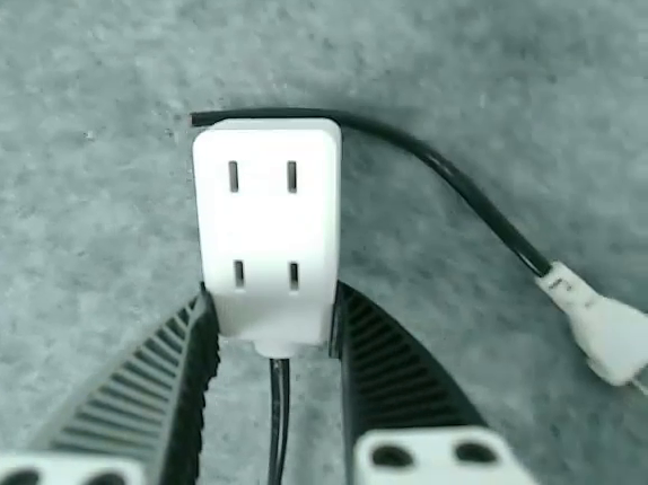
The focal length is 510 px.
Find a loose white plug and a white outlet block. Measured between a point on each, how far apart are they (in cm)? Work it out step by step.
Loose white plug: pixel (603, 333), depth ≈ 13.4 cm
White outlet block: pixel (265, 203), depth ≈ 10.9 cm
Difference across the image ≈ 9.4 cm
Depth difference = 13.4 - 10.9 = 2.5 cm
Total distance = √(difference across the image² + depth difference²) = √(9.4² + 2.5²) = 9.7 cm
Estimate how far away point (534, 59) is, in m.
0.141
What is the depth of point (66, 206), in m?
0.145
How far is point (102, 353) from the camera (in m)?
0.147
